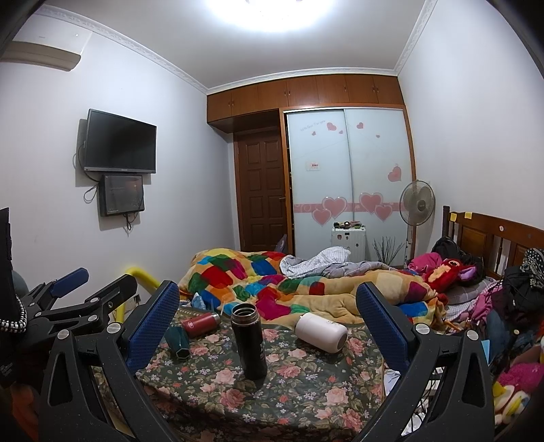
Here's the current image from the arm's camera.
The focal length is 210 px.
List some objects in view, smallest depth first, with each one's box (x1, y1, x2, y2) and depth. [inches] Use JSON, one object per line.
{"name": "black bottle", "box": [231, 303, 267, 380], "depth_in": 15.2}
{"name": "white cylindrical container", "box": [295, 312, 347, 354], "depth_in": 18.1}
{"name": "red bottle", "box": [181, 312, 221, 338], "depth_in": 23.7}
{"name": "colorful patchwork blanket", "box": [399, 295, 448, 331], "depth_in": 24.2}
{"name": "colorful patchwork blanket", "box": [179, 249, 436, 327], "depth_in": 43.2}
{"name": "black television", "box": [83, 109, 156, 173], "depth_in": 45.0}
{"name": "electric fan", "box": [400, 180, 435, 226], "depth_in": 60.8}
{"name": "wooden door", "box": [373, 75, 404, 105], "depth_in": 73.2}
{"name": "wooden door", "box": [344, 74, 378, 103], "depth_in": 77.1}
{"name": "white suitcase", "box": [331, 226, 367, 262], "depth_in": 77.2}
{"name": "wooden door", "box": [316, 74, 349, 104], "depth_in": 81.1}
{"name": "wooden door", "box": [287, 76, 319, 106], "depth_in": 85.3}
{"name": "white sliding wardrobe", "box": [287, 107, 412, 265], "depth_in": 86.1}
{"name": "wooden door", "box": [257, 80, 288, 111], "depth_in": 89.5}
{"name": "wooden door", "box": [231, 84, 259, 116], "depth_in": 93.8}
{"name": "wooden door", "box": [207, 90, 232, 122], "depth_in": 98.1}
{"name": "wooden door", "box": [235, 131, 287, 251], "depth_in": 121.6}

